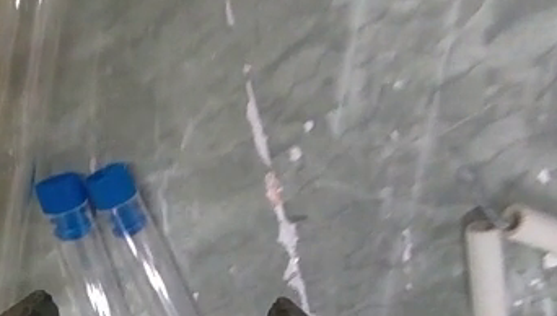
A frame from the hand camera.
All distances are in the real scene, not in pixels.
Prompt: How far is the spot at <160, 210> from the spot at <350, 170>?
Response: About 5.8 cm.

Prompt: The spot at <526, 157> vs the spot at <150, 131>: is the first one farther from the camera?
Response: Yes.

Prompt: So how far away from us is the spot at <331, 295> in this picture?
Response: About 22.3 cm.

